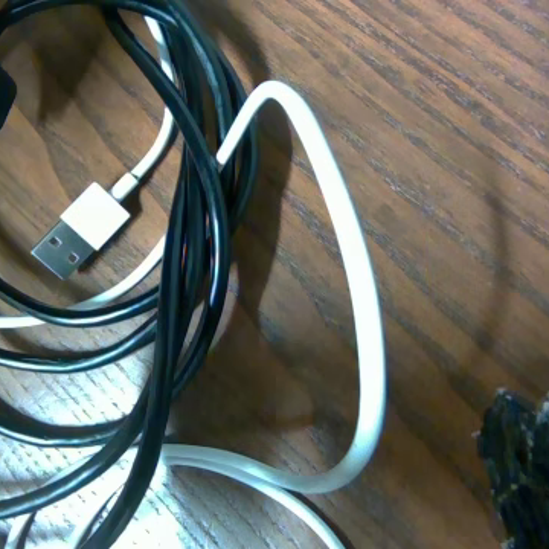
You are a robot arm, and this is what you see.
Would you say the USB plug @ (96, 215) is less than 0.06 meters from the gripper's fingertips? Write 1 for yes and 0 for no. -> 0
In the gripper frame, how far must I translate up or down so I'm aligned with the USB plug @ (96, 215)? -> up 0.028 meters
